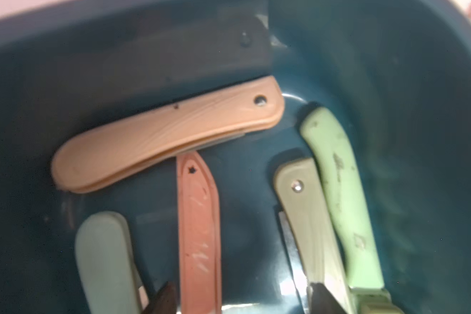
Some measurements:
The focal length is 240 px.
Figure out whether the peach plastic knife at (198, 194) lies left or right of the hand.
Left.
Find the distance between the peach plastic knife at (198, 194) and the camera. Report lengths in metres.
About 0.108 meters.
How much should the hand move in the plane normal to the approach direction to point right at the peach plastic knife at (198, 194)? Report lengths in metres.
Left 0.019 meters, then up 0.026 meters.
